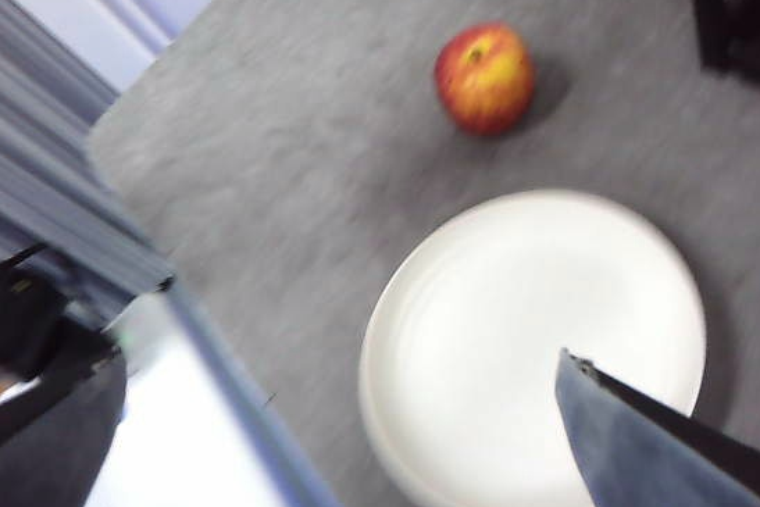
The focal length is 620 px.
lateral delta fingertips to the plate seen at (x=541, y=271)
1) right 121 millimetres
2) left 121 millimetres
1
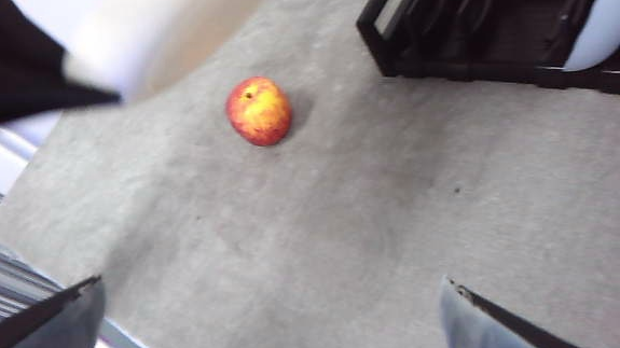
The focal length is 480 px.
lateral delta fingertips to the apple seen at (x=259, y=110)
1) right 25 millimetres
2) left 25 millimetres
2
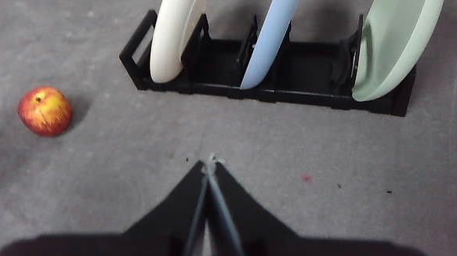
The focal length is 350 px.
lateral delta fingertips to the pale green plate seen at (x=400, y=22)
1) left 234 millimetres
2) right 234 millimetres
2
